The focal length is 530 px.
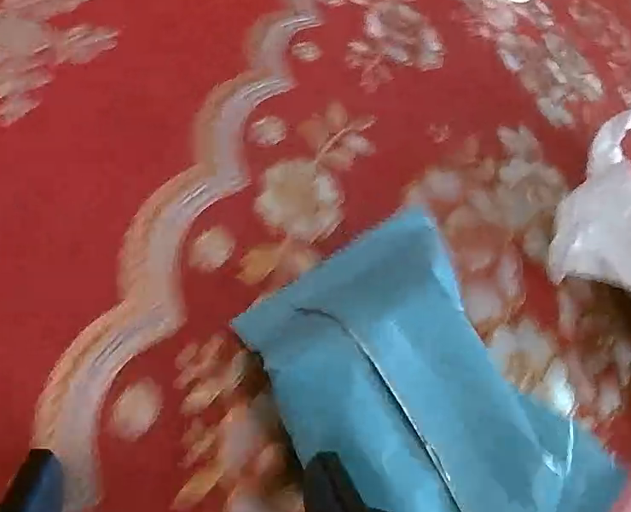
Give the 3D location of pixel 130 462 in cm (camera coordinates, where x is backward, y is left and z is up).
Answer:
(-11.7, 4.5, -5.1)

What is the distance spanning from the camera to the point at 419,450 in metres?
0.12

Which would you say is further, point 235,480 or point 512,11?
point 512,11

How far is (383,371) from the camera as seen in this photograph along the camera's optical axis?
0.13 metres

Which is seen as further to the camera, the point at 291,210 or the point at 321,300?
the point at 291,210

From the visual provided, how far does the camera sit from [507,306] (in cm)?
18.6

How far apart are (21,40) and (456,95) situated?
0.605 feet

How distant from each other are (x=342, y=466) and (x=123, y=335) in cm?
6.6

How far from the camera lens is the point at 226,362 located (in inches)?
5.42

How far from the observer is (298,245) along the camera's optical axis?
162 millimetres

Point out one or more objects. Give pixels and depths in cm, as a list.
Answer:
- blue wrapper [413,395]: 12.7 cm

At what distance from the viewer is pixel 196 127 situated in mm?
170

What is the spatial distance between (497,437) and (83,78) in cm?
17.1

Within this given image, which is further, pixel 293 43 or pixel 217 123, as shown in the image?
pixel 293 43

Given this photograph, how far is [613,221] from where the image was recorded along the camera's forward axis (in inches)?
7.13

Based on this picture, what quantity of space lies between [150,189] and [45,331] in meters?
0.05

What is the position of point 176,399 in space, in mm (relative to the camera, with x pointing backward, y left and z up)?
(-128, 35, -37)

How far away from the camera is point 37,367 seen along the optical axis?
0.387 feet
